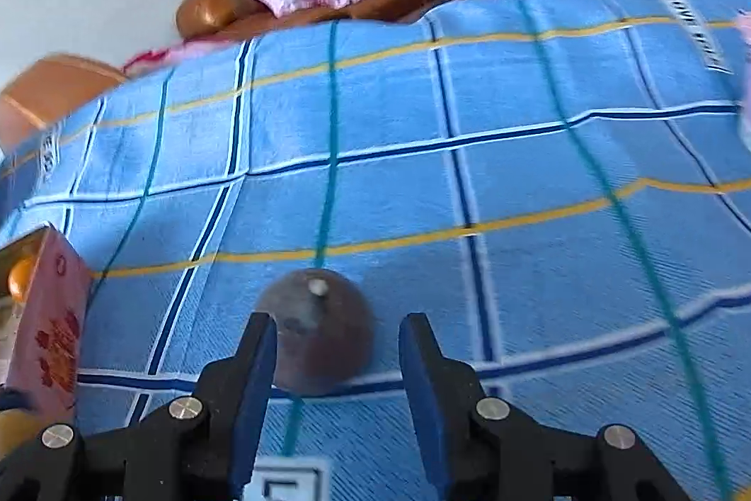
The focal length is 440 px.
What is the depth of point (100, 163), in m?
0.34
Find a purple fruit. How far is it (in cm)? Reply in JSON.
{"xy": [316, 334], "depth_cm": 14.4}
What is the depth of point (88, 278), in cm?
26.2
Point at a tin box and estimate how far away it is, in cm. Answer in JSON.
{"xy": [47, 341], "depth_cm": 18.7}
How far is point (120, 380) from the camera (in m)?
0.19
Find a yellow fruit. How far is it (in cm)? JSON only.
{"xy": [4, 434], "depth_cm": 8.2}
